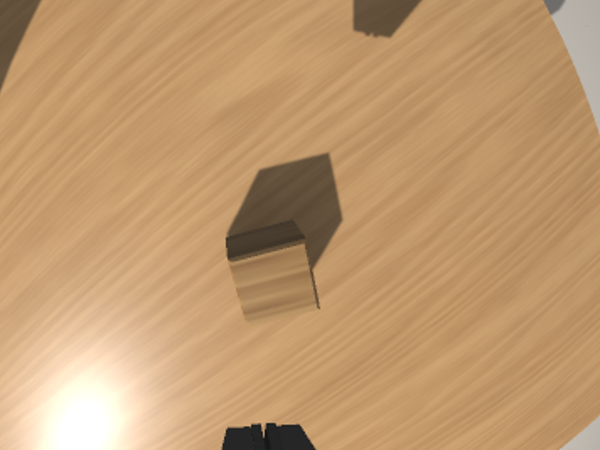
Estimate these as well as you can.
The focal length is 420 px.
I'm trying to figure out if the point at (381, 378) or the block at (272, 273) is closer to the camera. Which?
the block at (272, 273)
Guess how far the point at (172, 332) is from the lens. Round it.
20 cm
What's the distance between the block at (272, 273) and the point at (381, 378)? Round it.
11 cm
